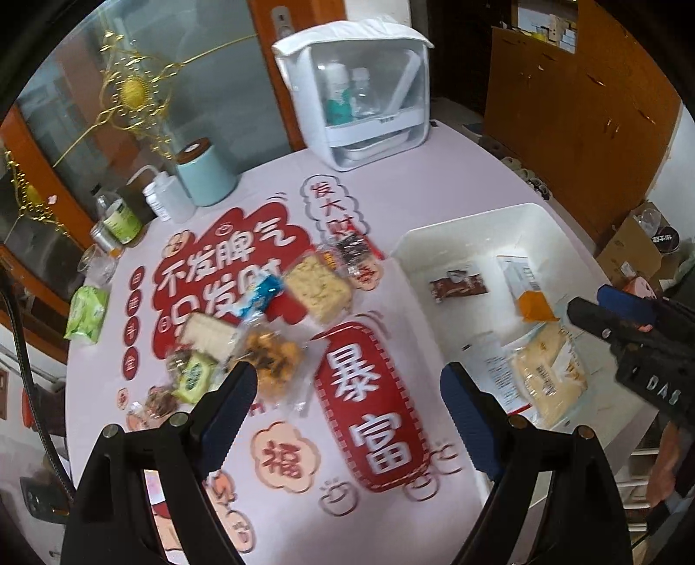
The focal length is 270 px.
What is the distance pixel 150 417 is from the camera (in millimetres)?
266

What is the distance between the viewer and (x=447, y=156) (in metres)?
0.502

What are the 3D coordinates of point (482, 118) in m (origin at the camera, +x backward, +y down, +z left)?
(-1.997, -1.772, -1.378)

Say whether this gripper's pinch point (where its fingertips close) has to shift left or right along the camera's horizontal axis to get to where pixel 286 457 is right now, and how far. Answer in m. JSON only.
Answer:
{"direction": "left", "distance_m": 0.068}

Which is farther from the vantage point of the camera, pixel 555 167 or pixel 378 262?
pixel 555 167

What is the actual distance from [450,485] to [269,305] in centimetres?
33.1

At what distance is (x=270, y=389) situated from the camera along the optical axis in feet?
0.882

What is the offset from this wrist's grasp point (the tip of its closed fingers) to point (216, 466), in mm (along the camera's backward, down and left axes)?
(63, 22, 43)

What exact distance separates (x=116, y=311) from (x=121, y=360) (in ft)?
0.421

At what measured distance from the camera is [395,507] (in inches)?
8.64

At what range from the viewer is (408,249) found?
31.0cm

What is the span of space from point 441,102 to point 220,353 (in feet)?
10.389

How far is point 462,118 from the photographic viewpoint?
2000 millimetres

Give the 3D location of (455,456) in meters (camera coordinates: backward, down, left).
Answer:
(-0.239, 0.180, -0.122)

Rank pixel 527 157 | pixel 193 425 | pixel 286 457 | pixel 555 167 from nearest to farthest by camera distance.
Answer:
pixel 193 425 < pixel 286 457 < pixel 555 167 < pixel 527 157

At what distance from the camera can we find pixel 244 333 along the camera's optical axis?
1.028ft

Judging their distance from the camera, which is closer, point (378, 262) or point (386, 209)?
point (378, 262)

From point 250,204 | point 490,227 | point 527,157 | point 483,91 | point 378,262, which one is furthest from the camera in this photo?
point 483,91

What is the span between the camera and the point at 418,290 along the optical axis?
0.342 meters

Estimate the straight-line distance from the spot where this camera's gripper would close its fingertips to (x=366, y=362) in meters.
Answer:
0.189

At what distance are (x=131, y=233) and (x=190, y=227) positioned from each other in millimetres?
185

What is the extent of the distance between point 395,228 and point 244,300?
0.837 ft

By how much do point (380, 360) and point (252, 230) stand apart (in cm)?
32.0

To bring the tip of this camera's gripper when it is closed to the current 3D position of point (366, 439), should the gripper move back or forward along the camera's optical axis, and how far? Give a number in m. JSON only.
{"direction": "forward", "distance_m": 0.135}

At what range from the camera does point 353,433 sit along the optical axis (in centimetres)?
27.1

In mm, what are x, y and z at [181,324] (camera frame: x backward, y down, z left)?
(-375, 48, 266)

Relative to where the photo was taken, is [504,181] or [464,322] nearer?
[464,322]
